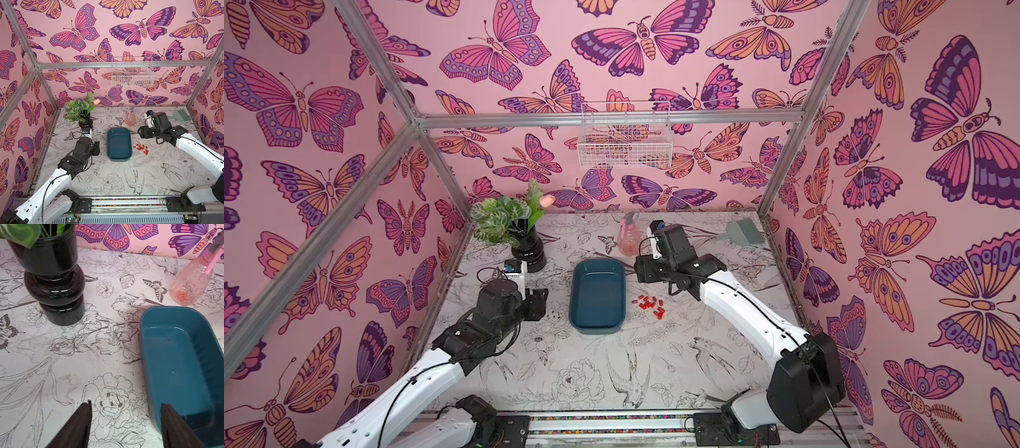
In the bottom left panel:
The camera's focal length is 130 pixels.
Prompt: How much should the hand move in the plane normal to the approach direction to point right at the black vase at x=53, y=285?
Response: Left by 4.6 inches, up by 2.2 inches

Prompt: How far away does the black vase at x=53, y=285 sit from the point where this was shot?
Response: 8.6 inches

